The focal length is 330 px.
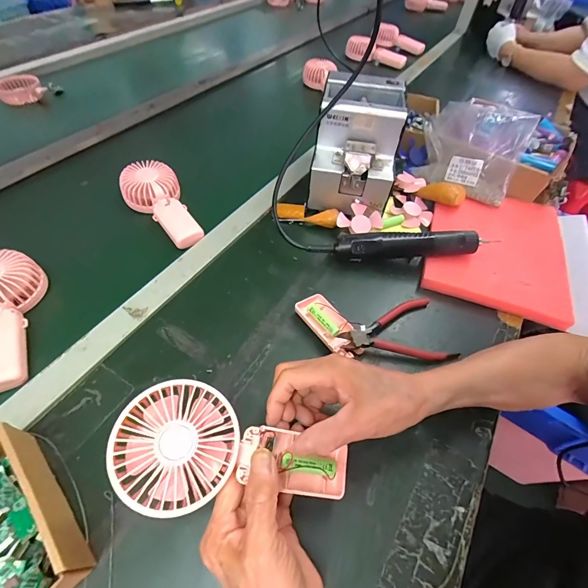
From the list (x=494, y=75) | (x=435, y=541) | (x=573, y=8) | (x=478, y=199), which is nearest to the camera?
(x=435, y=541)

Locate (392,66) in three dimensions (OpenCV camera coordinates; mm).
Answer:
(272, -632, 909)

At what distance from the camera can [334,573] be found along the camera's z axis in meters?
0.271

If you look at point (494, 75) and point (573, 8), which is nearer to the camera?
point (494, 75)

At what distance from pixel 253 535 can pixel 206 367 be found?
7.47 inches

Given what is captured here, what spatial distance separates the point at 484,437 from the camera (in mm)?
342

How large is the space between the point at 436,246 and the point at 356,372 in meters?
0.276

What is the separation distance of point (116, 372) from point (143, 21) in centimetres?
131.0

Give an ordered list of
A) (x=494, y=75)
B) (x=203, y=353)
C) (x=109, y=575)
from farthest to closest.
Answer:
1. (x=494, y=75)
2. (x=203, y=353)
3. (x=109, y=575)

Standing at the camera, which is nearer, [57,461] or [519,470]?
[57,461]

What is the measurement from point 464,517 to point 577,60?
1108 mm

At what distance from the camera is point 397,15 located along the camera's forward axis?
1.191m

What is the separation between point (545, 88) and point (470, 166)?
64.7 cm

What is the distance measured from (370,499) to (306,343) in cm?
17.0

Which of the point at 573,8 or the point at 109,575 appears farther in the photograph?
the point at 573,8

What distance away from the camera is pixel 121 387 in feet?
1.157

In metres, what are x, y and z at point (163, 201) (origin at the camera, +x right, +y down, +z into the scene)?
(-0.204, -0.144, 0.511)

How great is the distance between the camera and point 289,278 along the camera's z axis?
0.463 m

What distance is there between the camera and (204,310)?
425 millimetres

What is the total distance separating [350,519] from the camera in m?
0.292

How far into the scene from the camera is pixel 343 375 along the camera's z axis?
26.7 centimetres

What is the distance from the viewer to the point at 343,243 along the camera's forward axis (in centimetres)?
45.9

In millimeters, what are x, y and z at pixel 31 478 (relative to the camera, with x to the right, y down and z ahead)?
(-210, 148, 262)
